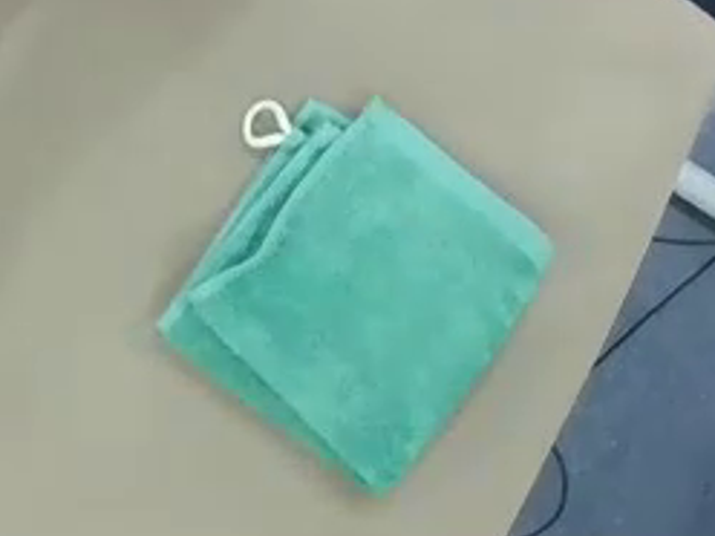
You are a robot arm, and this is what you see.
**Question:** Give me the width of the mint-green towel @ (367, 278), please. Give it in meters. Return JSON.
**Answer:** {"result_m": 0.177}

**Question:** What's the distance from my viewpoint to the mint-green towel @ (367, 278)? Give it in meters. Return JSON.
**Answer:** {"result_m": 0.616}

